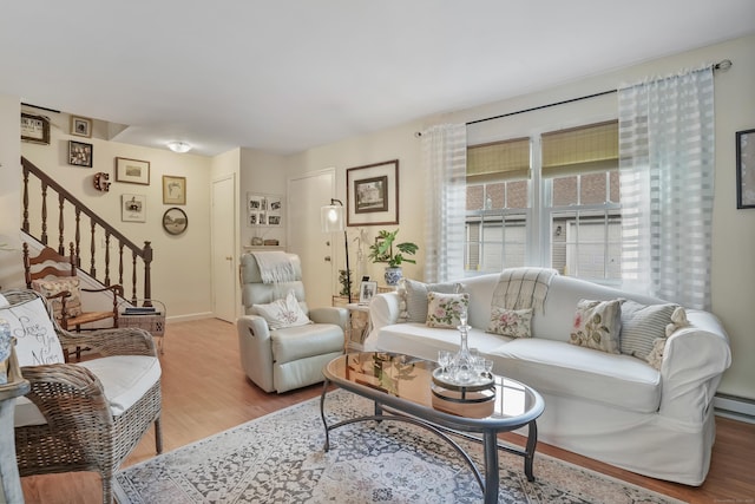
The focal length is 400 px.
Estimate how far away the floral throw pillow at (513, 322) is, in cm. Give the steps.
Opposite edges: (489, 323), (532, 323)
True size: about 31.2 cm
Size in pixels = 532 - 489 = 43 px
Distance = focal length * true size / size in pixels = 400 * 31.2 / 43 = 290.2 cm
